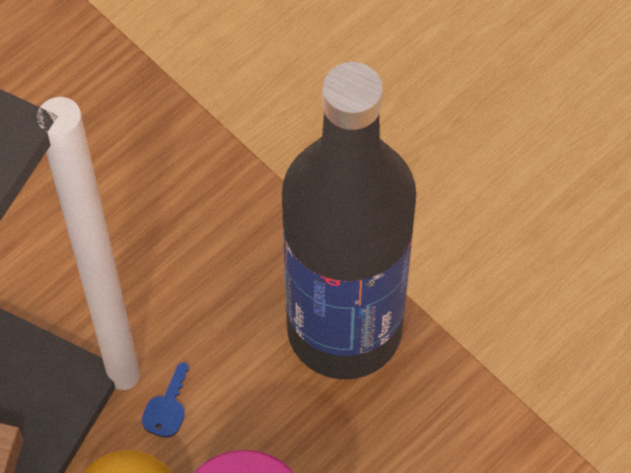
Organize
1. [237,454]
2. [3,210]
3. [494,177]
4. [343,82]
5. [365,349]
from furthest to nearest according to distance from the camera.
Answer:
1. [494,177]
2. [365,349]
3. [237,454]
4. [343,82]
5. [3,210]

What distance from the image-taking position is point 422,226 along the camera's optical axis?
82.62 inches

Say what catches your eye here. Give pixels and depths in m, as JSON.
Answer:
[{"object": "key", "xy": [167, 407], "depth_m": 1.168}]

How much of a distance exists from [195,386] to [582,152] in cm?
105.7

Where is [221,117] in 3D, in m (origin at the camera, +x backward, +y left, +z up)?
(-2.163, 0.111, 0.140)

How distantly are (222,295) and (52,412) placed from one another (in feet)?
0.449

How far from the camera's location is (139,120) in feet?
4.155

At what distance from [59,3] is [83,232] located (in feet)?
1.242

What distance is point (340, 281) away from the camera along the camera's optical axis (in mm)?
1047

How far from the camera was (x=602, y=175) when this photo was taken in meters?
2.127

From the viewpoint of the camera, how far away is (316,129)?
2.155 meters

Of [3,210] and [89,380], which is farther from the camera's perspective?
[89,380]

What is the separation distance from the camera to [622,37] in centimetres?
221.2

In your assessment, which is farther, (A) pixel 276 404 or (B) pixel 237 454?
(A) pixel 276 404

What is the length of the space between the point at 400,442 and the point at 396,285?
0.423 ft

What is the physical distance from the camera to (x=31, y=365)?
1.172m

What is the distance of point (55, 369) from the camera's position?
1.171 meters

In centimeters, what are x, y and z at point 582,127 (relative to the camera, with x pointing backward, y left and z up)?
(-215.6, -31.4, 12.8)
